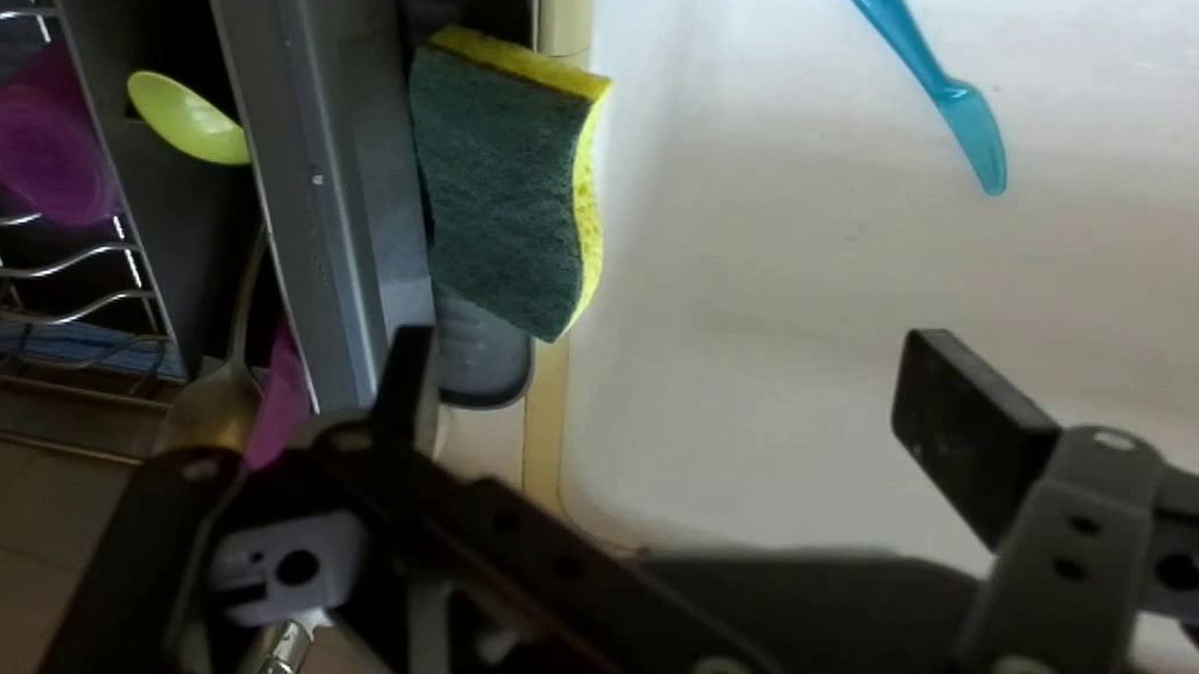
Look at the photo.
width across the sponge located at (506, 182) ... 7.1 cm
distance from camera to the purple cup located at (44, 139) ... 28.6 cm
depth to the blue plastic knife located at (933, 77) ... 49.1 cm
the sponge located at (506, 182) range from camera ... 31.9 cm
